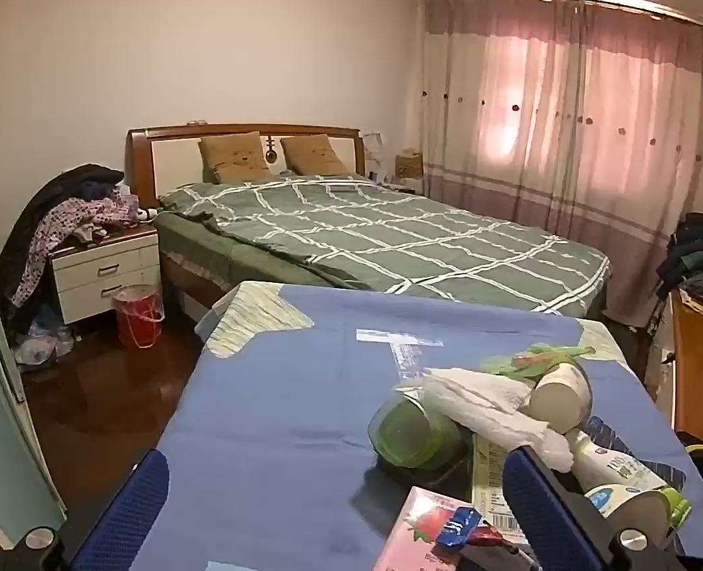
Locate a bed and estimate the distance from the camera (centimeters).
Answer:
(380, 236), 180.0 centimeters

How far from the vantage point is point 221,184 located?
2.171m

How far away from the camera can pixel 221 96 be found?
7.715 feet

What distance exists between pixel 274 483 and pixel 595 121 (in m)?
3.322

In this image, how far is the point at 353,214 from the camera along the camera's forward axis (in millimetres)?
2196

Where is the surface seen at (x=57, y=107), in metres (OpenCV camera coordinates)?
(-1.533, -1.026, 1.624)

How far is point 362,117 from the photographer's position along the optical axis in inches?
129.38

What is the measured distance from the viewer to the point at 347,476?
314 millimetres

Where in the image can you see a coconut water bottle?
(626, 477)

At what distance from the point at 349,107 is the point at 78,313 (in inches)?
99.85

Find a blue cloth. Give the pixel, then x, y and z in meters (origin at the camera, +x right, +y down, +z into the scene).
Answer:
(280,408), at (-0.070, 0.122, 0.389)

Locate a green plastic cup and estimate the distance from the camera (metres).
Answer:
(410, 431), 0.293 metres

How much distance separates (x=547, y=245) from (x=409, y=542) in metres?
2.162

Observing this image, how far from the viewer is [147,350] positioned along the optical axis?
5.783 ft

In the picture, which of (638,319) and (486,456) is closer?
(486,456)

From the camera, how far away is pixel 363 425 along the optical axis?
378 millimetres

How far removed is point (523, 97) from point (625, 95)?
34.17 inches

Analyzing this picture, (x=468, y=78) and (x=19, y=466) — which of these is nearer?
(x=19, y=466)

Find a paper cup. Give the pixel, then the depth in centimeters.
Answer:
[563, 398], 33.6 centimeters

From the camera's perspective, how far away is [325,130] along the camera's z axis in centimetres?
301.4

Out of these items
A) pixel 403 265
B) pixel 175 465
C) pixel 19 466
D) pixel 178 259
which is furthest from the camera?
pixel 178 259

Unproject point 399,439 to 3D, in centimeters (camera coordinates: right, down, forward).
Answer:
(3.8, 11.7, 29.7)
